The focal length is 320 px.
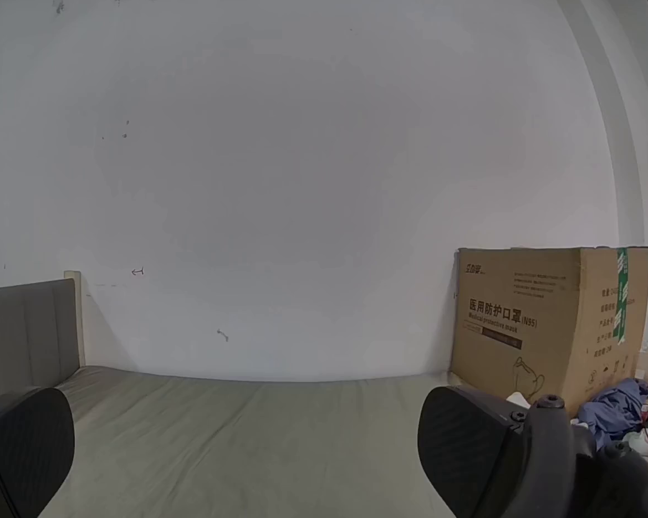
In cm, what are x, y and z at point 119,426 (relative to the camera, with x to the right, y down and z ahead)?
(-50.1, 45.9, 62.6)

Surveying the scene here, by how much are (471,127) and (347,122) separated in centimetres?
58.0

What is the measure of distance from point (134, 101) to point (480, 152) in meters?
1.488

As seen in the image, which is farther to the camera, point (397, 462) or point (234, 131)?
point (234, 131)

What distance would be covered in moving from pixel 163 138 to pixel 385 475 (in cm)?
128.0

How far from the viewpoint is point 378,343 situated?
1194mm

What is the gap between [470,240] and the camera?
4.112 feet

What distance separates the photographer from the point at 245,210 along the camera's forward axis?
3.586 ft

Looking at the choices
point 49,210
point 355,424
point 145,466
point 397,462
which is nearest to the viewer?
point 145,466

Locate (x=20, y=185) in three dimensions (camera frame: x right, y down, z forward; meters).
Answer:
(-1.311, -0.310, 0.899)

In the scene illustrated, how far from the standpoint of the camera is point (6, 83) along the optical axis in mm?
836

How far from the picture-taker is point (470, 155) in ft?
4.083

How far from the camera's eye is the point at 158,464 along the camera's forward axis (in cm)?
52.7

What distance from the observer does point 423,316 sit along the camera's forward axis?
122.6 centimetres

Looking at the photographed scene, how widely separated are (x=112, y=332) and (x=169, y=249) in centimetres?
41.8

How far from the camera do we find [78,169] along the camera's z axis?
3.155 feet

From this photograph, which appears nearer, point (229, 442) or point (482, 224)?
point (229, 442)

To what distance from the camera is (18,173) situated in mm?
893

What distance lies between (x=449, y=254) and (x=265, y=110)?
3.012 ft

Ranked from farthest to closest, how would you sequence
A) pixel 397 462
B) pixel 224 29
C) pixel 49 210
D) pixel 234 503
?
pixel 224 29
pixel 49 210
pixel 397 462
pixel 234 503

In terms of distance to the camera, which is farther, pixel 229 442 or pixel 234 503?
pixel 229 442

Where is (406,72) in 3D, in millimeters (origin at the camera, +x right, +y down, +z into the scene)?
(397, -782, 1189)

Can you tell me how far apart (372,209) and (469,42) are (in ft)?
3.427
